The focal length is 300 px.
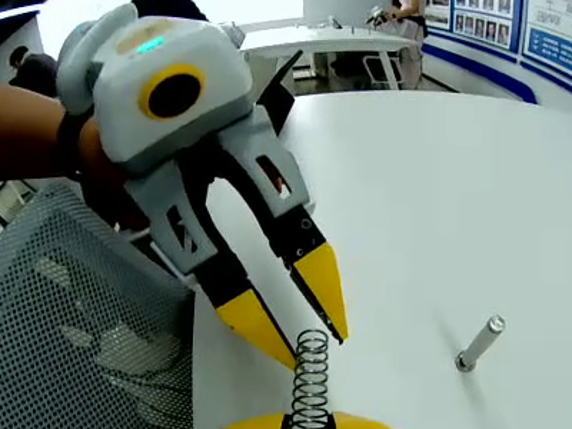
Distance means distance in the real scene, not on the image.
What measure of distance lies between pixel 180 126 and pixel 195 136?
0.02 m

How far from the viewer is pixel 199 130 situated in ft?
0.47

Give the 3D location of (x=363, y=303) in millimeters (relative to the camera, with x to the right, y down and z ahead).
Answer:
(62, 70, 226)

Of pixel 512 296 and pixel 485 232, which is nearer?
pixel 512 296

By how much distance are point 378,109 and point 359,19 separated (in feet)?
14.10

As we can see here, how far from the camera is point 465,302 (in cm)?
21.1

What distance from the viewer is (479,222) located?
11.15 inches

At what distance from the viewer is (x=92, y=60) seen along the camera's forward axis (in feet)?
0.34

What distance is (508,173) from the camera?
0.36 meters

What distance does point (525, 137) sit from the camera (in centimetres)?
45.9

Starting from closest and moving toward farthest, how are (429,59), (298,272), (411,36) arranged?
1. (298,272)
2. (411,36)
3. (429,59)

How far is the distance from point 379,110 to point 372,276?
0.41 metres

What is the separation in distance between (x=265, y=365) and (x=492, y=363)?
17.3 cm

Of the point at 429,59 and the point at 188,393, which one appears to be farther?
the point at 429,59

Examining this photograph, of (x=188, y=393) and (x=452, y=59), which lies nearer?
(x=188, y=393)

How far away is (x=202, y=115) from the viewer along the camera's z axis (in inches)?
5.27

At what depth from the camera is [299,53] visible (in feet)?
1.75

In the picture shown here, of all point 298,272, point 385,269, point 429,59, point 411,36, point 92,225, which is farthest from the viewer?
point 429,59

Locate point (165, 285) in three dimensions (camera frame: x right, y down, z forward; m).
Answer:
(-0.107, 0.058, 0.245)

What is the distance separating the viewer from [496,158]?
1.282ft

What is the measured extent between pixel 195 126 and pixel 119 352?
0.523 ft

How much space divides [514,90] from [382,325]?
3052 millimetres

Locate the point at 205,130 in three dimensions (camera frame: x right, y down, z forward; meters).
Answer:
(-0.041, -0.044, 0.148)
